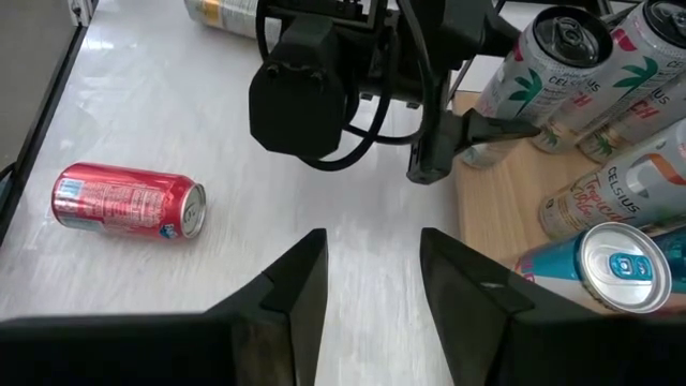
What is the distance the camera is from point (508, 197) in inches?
13.83

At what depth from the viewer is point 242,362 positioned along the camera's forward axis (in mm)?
37

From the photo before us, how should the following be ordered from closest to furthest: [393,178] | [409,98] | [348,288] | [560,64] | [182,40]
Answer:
[560,64], [409,98], [348,288], [393,178], [182,40]

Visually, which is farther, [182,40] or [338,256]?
[182,40]

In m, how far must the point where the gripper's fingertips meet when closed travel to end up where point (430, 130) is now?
0.170

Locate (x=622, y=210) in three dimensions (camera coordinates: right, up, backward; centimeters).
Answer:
(22.0, -1.3, -27.0)

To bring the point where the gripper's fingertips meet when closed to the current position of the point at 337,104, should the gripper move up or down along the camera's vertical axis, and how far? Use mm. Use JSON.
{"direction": "up", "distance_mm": 65}

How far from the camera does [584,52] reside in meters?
0.221

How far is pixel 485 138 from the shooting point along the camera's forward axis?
10.75 inches

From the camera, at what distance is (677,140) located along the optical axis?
229 mm

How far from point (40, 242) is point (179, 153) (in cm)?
16.4

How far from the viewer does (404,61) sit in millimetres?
245

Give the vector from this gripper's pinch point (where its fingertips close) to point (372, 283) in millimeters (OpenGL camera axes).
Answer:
(23, -77, -262)

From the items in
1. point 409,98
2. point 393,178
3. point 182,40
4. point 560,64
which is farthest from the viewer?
point 182,40

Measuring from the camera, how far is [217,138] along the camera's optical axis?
1.361ft

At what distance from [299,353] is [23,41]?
1.745ft

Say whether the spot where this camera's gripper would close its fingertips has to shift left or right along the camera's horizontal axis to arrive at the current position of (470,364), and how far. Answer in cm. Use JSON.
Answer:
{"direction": "right", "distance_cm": 1.9}

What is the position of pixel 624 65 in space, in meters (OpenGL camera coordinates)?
(0.209, 0.094, -0.254)

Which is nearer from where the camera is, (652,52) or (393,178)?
(652,52)

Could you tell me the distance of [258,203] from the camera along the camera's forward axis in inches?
15.41

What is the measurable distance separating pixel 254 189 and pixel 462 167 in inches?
8.98

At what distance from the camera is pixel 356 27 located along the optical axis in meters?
0.227

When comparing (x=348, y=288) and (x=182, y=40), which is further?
(x=182, y=40)

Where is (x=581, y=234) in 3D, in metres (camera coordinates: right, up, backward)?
(0.153, -0.026, -0.220)

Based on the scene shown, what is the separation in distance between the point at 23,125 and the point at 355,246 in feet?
1.322

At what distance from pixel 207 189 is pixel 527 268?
324 mm

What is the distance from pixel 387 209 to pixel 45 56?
0.456 metres
